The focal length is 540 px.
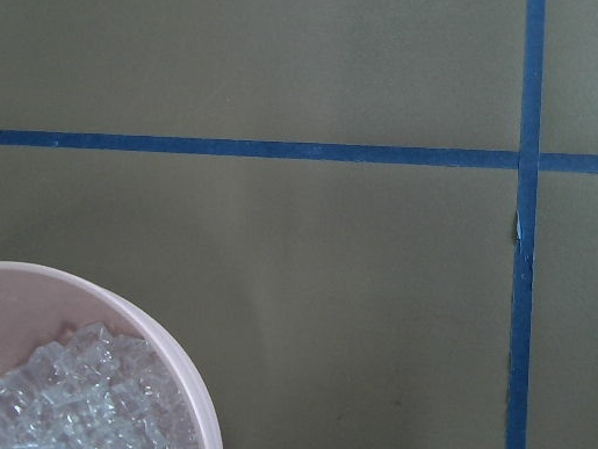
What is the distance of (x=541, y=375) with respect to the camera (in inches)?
11.27

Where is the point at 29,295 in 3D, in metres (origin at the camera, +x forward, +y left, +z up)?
(0.274, 0.137, -0.036)

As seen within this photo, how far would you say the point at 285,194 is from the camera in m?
0.320

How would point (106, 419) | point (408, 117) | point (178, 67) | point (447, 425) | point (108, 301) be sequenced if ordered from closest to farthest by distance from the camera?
1. point (108, 301)
2. point (106, 419)
3. point (447, 425)
4. point (408, 117)
5. point (178, 67)

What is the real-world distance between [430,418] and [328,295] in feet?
0.284

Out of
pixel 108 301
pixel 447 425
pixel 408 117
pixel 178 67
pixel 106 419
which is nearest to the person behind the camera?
pixel 108 301

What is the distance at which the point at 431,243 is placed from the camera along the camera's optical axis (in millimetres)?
303

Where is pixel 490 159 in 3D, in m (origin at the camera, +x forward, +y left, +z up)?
(0.303, -0.108, 0.037)

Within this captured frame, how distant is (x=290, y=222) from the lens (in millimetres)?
318

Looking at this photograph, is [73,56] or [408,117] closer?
[408,117]

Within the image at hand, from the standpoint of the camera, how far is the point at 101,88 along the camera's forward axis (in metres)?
0.348

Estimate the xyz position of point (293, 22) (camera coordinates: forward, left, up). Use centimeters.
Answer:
(33.2, 0.4, 12.5)

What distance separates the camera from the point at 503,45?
1.016 feet

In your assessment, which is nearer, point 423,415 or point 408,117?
point 423,415

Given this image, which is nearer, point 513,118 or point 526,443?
point 526,443

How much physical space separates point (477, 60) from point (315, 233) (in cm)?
13.8

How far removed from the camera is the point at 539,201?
0.973ft

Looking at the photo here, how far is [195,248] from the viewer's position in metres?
0.325

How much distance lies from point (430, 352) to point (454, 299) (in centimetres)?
3.2

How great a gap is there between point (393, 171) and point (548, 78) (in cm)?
10.1

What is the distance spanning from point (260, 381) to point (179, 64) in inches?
7.95

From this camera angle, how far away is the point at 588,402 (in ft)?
0.923
